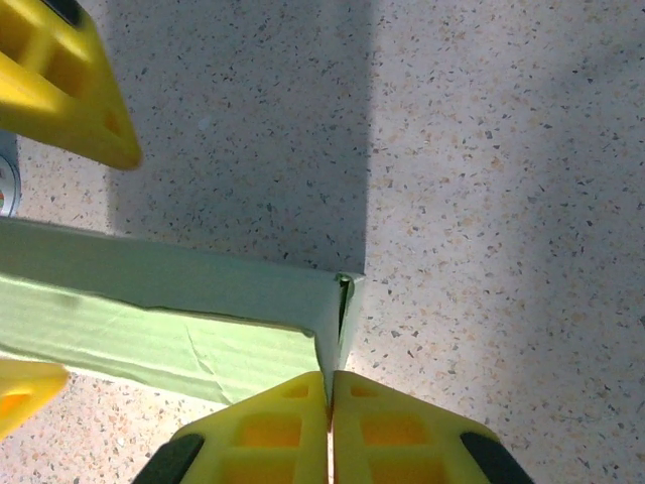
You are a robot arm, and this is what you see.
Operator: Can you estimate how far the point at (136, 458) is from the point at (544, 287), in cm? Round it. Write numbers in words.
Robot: Twenty-three centimetres
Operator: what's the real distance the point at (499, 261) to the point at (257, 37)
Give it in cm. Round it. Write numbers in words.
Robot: Twenty centimetres
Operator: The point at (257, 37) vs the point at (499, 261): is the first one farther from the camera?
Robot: Yes
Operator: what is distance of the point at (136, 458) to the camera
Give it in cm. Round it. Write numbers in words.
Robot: Twenty-two centimetres
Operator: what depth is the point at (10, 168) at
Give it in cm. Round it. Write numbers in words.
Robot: Twenty-seven centimetres
